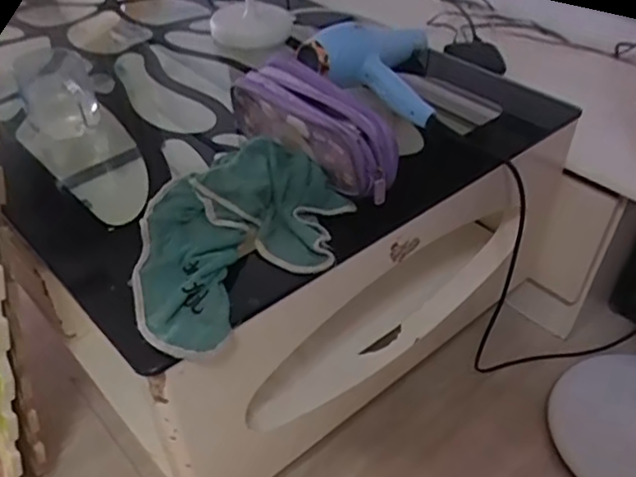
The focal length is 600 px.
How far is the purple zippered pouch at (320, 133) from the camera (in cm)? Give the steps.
Edge pixels: (234, 80), (396, 177)
Actual size ~ 21.0 cm
Size in the image = sqrt((396 - 234)**2 + (177 - 80)**2) = 189 px
Depth = focal length * actual size / size in the image = 600 * 21.0 / 189 = 66.7 cm
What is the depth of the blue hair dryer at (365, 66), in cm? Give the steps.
Edge pixels: (301, 44), (435, 114)
Actual size ~ 20.3 cm
Size in the image = sqrt((435 - 301)**2 + (114 - 44)**2) = 151 px
Depth = focal length * actual size / size in the image = 600 * 20.3 / 151 = 80.7 cm
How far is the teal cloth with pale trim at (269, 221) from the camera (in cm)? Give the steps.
Edge pixels: (137, 324), (331, 184)
Actual size ~ 24.1 cm
Size in the image = sqrt((331 - 137)**2 + (324 - 184)**2) = 239 px
Depth = focal length * actual size / size in the image = 600 * 24.1 / 239 = 60.5 cm
